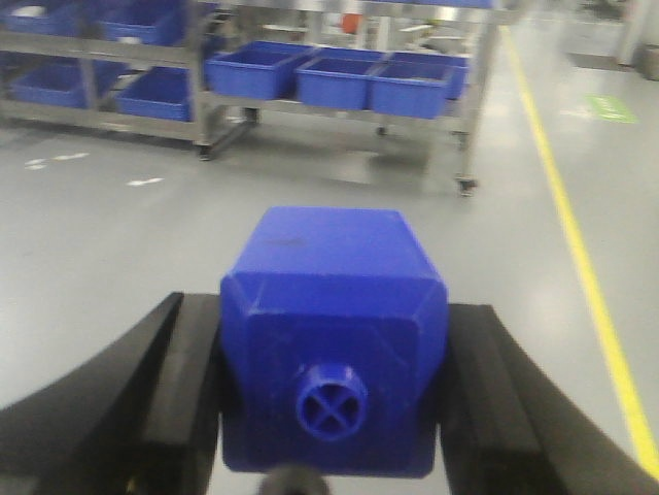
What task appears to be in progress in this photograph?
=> A gripper appears to be holding or handling an object in a room with storage racks.
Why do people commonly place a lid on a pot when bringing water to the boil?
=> A lid retains heat, so the water boils more quickly.
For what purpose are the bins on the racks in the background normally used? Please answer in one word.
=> Storage
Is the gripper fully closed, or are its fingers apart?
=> The gripper's fingers are apart, with an object between them.
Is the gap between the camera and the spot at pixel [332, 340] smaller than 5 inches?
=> yep
